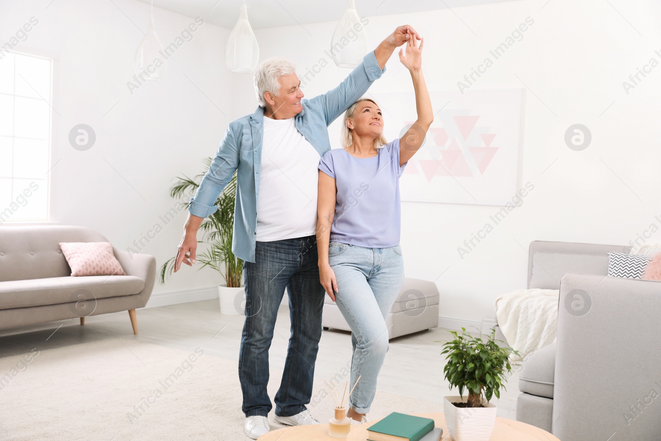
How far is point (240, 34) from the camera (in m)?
3.129
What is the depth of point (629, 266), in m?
3.777
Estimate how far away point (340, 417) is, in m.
1.448
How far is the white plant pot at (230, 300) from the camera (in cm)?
508.6
